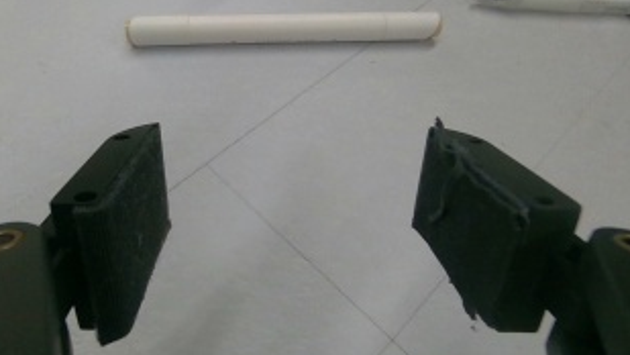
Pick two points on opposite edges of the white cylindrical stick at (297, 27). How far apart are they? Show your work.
True span ≈ 14.3 cm
Opposite edges: (127, 31), (441, 24)
Span in pixels = √((441 - 127)² + (31 - 24)²) = 314 px
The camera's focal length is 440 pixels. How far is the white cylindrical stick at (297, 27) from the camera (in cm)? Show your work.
Depth = focal length · true span / span in pixels = 440 · 14.3 / 314 = 20.0 cm
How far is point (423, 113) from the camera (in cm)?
19.1
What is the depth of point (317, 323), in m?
0.144
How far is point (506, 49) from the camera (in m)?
0.214
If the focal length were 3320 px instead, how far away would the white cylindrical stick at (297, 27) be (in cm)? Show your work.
Depth = focal length · true span / span in pixels = 3320 · 14.3 / 314 = 151.2 cm
